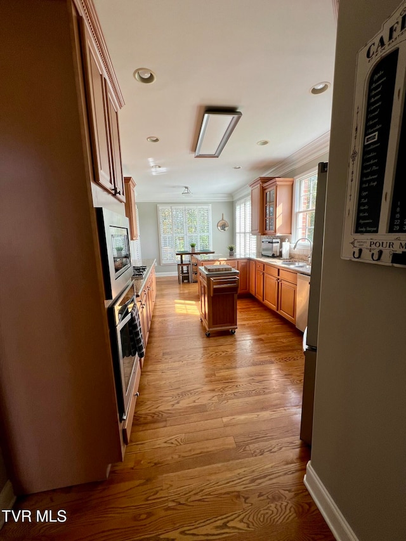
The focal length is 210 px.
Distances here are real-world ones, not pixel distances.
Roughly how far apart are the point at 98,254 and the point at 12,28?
951 millimetres

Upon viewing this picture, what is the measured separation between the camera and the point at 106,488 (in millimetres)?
1248

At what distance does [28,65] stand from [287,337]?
131 inches

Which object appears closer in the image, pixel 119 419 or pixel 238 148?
pixel 119 419

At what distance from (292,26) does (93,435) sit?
9.24ft

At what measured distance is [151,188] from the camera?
19.9 ft

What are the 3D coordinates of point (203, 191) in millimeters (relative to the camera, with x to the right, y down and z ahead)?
(31, -2585, 6945)

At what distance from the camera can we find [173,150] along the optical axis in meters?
3.44

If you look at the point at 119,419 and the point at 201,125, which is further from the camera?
the point at 201,125

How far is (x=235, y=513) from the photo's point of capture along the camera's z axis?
1115 mm

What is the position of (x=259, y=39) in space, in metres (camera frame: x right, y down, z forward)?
(0.39, -1.61, 1.47)

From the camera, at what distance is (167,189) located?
6.32 metres

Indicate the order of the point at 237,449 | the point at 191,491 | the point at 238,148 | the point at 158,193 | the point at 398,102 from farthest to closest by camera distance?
the point at 158,193 → the point at 238,148 → the point at 237,449 → the point at 191,491 → the point at 398,102

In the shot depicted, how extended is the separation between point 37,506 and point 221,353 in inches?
72.5

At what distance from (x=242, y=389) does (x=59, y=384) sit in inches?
59.5

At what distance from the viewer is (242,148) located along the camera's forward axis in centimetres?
342

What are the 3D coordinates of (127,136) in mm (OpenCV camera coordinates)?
(-1015, -1807, 2854)

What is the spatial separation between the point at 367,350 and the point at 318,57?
213cm

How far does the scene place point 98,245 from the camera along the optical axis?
105cm

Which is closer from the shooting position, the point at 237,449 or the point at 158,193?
the point at 237,449

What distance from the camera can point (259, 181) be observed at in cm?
442

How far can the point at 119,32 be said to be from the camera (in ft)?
4.53

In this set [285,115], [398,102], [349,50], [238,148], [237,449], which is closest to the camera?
[398,102]
